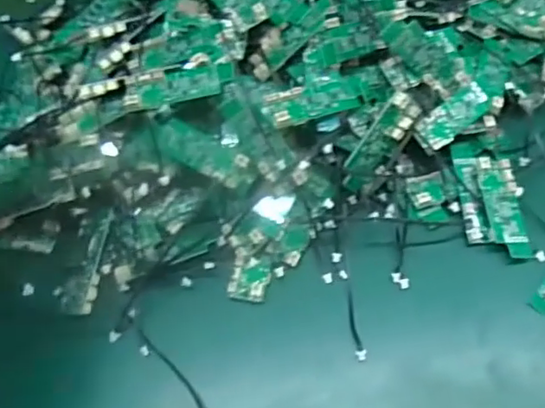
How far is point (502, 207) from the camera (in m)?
0.385
